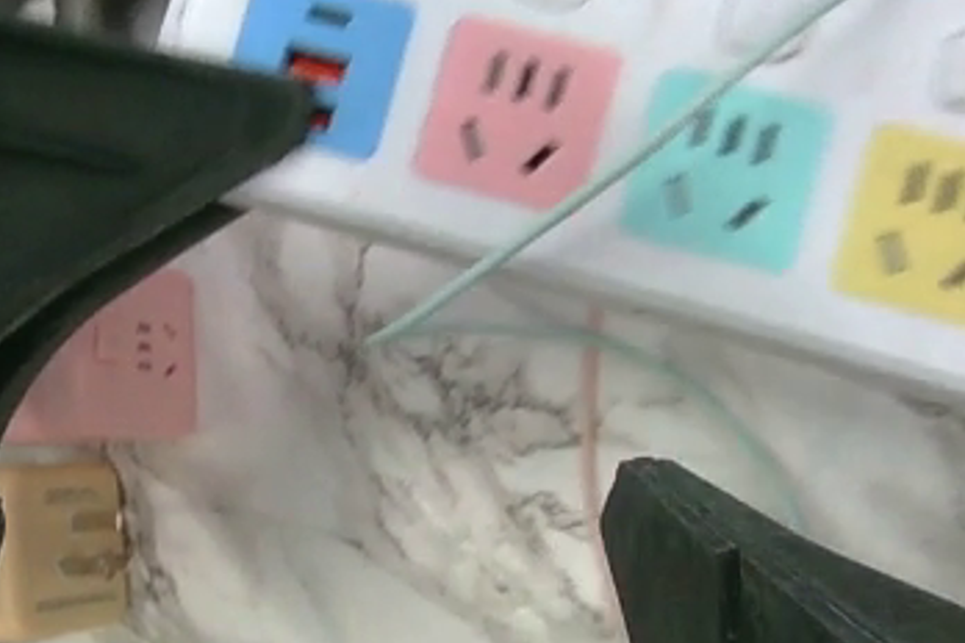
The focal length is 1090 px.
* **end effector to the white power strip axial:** 7.5 cm
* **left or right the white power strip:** Right
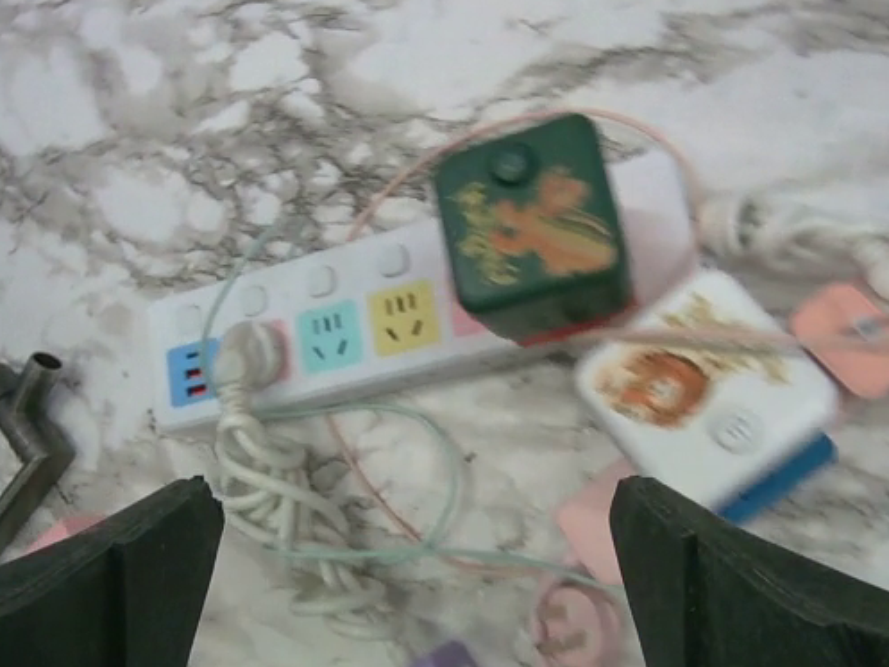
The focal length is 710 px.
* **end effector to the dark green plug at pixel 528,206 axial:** 10.9 cm
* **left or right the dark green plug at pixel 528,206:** Right
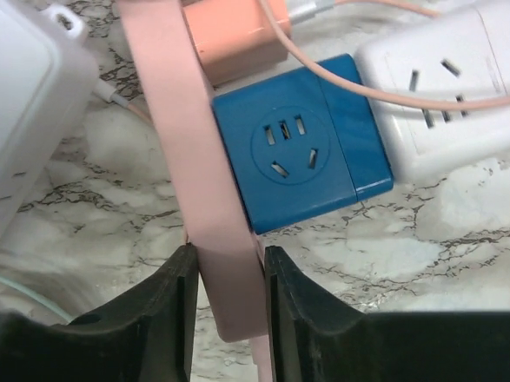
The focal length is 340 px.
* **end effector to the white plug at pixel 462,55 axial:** 3.8 cm
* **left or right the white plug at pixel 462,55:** Right
